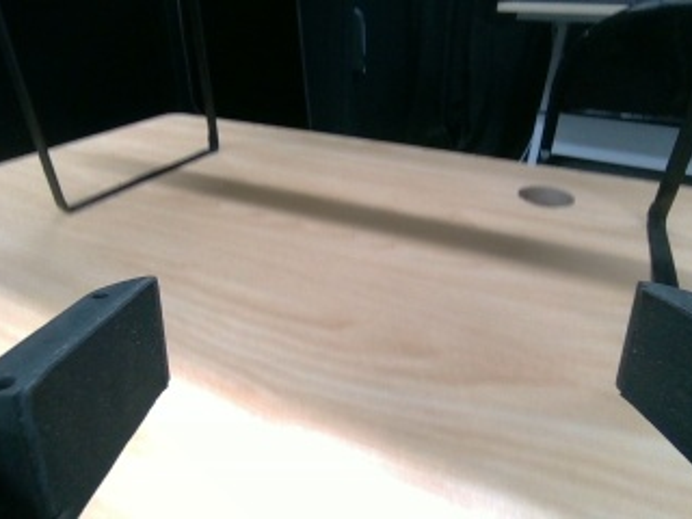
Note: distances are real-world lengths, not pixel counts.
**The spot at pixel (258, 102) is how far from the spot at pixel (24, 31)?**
About 62.3 cm.

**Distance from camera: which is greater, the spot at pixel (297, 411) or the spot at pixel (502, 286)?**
The spot at pixel (502, 286).

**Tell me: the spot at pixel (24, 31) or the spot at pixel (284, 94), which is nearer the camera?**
The spot at pixel (24, 31).

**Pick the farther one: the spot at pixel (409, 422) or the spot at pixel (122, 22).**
The spot at pixel (122, 22).

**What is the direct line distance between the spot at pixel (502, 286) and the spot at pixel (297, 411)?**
About 18.7 cm.

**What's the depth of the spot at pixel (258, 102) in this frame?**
About 150.3 cm.

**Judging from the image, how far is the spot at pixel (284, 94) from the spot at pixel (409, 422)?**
About 136.8 cm.

